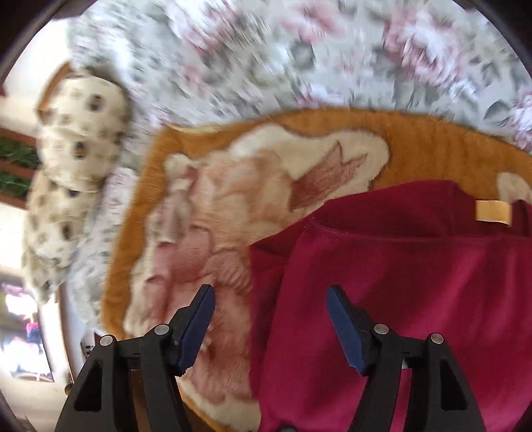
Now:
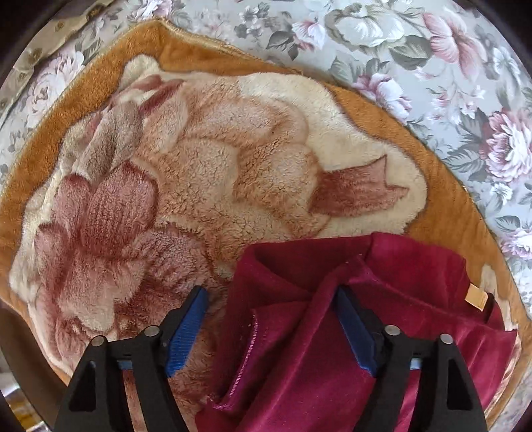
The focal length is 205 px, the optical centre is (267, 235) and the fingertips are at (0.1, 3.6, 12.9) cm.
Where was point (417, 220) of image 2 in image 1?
[382, 174]
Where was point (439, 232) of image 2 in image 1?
[413, 171]
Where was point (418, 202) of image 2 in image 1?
[379, 159]
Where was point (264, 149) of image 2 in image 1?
[257, 186]
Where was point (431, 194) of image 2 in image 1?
[392, 144]
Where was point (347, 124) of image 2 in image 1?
[302, 139]
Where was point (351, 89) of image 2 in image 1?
[298, 111]
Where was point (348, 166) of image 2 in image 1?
[311, 167]
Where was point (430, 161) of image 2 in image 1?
[380, 119]
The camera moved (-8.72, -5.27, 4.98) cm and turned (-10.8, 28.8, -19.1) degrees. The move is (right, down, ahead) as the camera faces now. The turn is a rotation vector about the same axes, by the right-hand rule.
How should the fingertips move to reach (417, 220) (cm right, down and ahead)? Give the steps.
In image 1: (382, 174)
Lens distortion: too large to triangulate
Depth by eye: about 13.7 cm
Right of the camera: about 12.5 cm
Down from the camera: about -1.2 cm
From the fingertips = (right, down, depth) - fingertips = (12.5, -1.2, 13.7) - (0.1, 3.6, 12.9) = (12.4, -4.8, 0.8) cm
Between the fingers? no
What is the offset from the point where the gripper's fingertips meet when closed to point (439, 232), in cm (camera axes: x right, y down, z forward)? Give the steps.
In image 1: (413, 171)
Lens distortion: too large to triangulate
Depth by eye: about 13.6 cm
Right of the camera: about 15.5 cm
Down from the camera: about -0.3 cm
From the fingertips = (right, down, depth) - fingertips = (15.5, -0.3, 13.6) - (0.1, 3.6, 12.9) = (15.4, -3.9, 0.7) cm
Between the fingers? no
